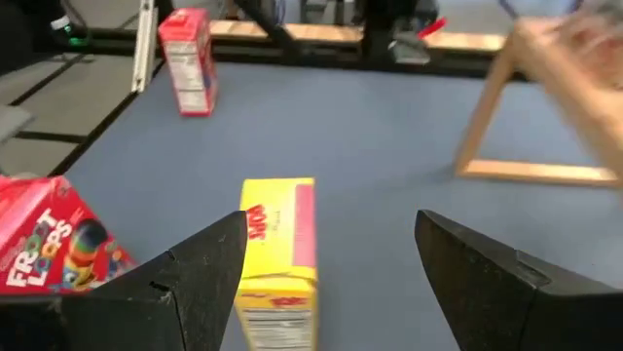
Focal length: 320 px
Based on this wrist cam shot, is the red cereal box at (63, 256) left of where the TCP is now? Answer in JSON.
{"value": true}
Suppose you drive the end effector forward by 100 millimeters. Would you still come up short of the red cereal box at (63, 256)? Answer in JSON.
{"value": false}
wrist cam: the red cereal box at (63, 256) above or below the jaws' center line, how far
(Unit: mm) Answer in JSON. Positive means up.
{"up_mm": -67}
